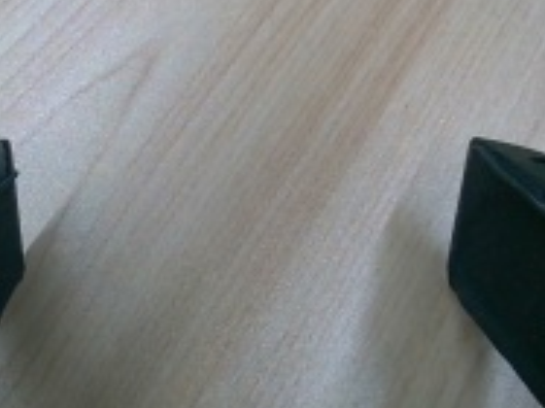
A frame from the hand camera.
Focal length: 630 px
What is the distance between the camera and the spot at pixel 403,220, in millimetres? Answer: 110 mm
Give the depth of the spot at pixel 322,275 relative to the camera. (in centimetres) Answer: 10 cm
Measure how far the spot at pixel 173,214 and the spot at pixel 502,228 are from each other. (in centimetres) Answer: 5 cm
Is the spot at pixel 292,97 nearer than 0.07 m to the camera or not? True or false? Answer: false
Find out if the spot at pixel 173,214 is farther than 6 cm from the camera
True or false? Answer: true
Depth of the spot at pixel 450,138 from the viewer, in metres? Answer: 0.12 m
